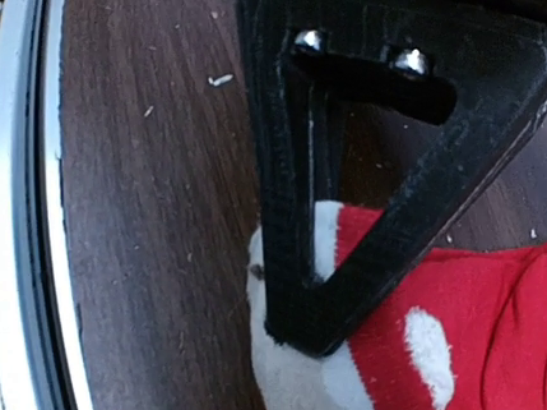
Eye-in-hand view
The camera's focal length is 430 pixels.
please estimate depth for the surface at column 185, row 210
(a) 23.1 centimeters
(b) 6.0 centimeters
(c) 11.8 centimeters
c
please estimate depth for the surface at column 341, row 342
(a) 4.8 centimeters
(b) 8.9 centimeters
b
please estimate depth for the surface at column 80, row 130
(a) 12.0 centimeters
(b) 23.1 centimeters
a
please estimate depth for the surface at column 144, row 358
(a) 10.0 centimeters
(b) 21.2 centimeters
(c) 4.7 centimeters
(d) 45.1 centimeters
a
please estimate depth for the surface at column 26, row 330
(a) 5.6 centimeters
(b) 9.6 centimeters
b
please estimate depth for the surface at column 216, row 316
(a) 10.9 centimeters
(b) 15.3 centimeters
a
